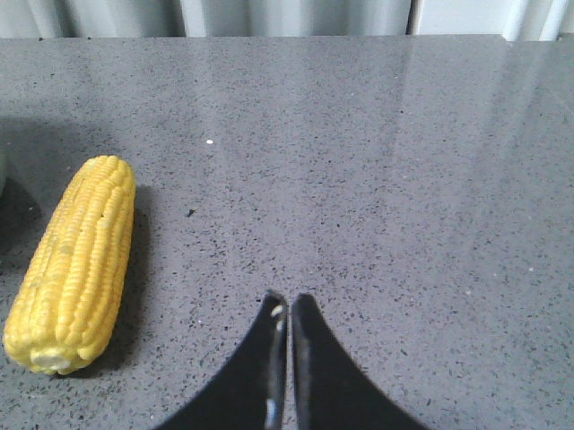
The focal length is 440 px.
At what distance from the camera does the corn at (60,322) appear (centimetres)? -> 21.4
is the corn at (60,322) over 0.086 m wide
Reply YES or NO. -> NO
